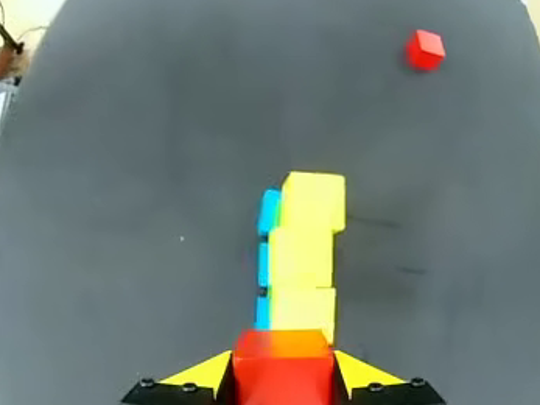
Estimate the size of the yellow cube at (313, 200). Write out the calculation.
Physical span ~ 3.3 cm
Edge pixels: (282, 196), (344, 204)
Span in the image = sqrt((344 - 282)**2 + (204 - 196)**2) = 63 px
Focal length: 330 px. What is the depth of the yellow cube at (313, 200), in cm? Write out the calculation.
Depth = focal length * physical span / span in the image = 330 * 3.3 / 63 = 17.3 cm
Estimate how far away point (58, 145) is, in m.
0.229
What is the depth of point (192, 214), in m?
0.245
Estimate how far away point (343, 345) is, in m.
0.254
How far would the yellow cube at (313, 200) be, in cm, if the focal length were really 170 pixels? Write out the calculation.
Depth = focal length * physical span / span in the image = 170 * 3.3 / 63 = 8.9 cm
